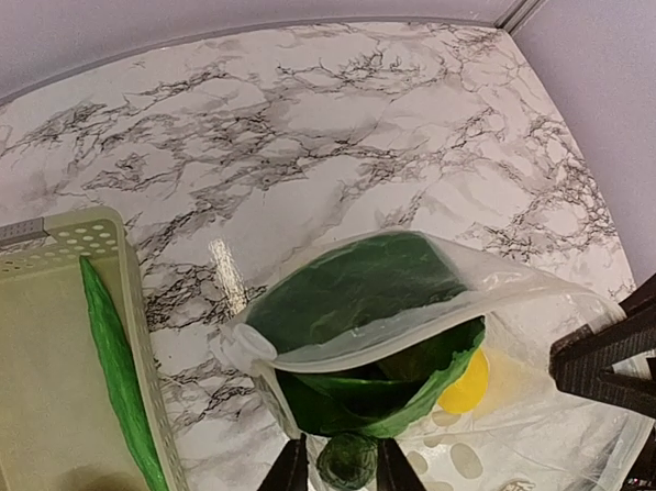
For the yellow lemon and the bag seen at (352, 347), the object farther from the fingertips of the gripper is the yellow lemon.
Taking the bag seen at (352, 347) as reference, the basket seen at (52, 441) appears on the left side in the photo.
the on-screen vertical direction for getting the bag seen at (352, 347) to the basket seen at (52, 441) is down
